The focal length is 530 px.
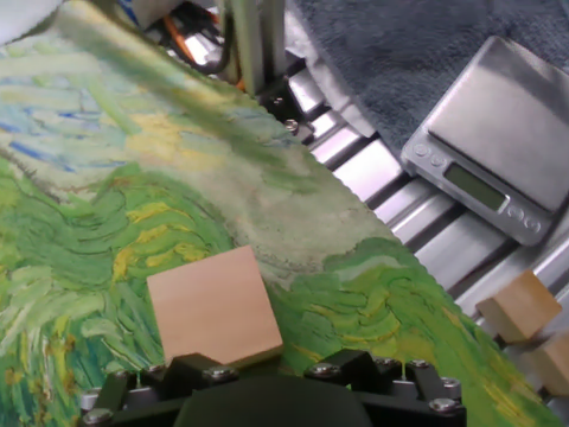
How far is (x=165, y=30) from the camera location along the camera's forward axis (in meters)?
0.414

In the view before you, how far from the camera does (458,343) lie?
1.111ft

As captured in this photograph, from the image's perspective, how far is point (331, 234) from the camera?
1.181ft

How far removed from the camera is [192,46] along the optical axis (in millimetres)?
410

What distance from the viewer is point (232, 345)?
27.9cm

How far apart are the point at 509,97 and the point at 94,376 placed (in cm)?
33.0

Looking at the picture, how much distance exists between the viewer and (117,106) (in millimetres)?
391

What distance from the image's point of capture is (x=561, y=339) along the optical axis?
0.317m

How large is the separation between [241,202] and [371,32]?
6.18 inches

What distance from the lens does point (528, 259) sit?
36.2 cm

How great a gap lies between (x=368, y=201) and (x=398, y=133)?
0.055 meters

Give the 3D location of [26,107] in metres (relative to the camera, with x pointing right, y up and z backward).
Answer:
(-0.187, 0.077, -0.389)

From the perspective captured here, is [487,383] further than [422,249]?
No

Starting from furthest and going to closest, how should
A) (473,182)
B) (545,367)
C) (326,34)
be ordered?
(326,34), (473,182), (545,367)

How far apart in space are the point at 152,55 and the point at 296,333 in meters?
0.222

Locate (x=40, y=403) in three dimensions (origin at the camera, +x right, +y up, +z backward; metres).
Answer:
(-0.146, -0.114, -0.322)

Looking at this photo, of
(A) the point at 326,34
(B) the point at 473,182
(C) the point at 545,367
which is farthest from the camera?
(A) the point at 326,34

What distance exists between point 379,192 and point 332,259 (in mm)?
60

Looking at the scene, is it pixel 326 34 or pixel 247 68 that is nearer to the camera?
pixel 247 68

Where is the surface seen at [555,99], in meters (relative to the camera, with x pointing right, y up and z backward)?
(0.189, 0.080, -0.376)

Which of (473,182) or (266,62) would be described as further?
(473,182)

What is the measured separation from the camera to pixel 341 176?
1.242ft

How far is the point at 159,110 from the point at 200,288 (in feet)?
0.526
